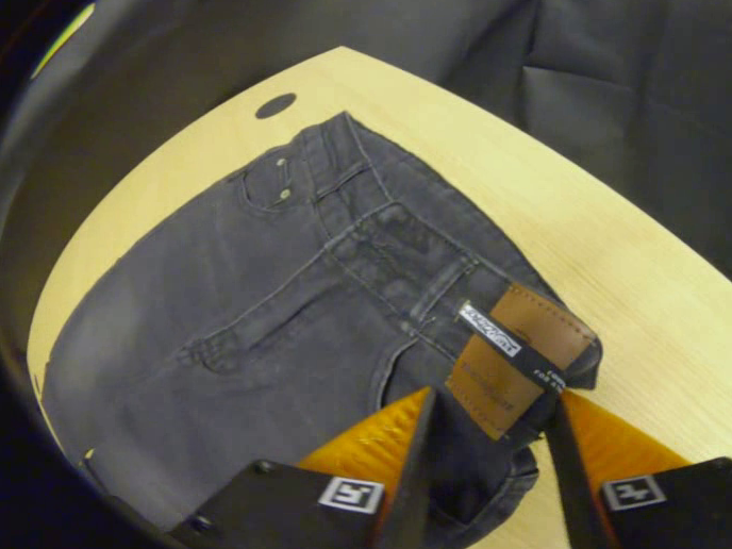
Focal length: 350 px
1. The surface at (x=630, y=194) — depth? (Unit: cm) Digits only.
64.9
2. How far apart are the surface at (x=226, y=193) and the surface at (x=630, y=194) in real space, point to point? (Unit: cm) Digits only.
88.6
3. I want to know how far the surface at (x=706, y=202) is from the surface at (x=692, y=468). (Unit: cm) Digits only.
86.1
4. From where this photo was taken, how far away is the surface at (x=692, y=468)? (Unit: cm) Digits only.
4.0
5. distance the surface at (x=730, y=97) and the surface at (x=379, y=251)
(Unit: cm) Digits only.
73.4
